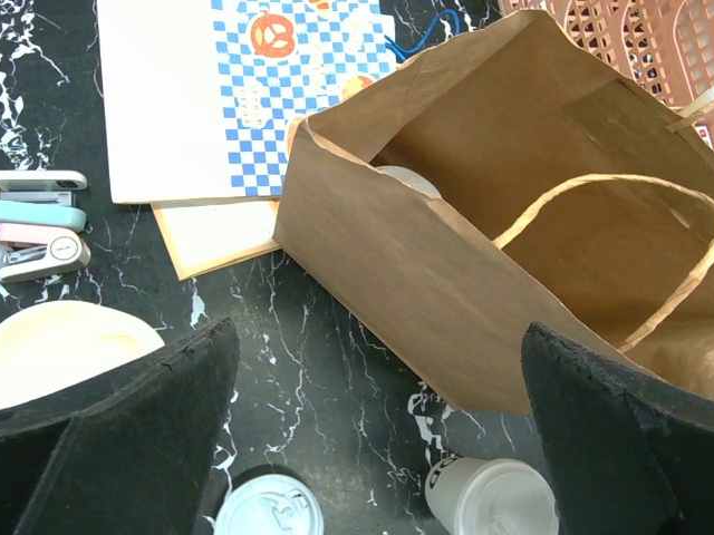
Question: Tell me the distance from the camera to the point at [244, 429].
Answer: 44.6 centimeters

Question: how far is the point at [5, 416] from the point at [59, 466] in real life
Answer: 1.7 centimeters

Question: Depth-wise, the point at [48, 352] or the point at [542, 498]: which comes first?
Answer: The point at [48, 352]

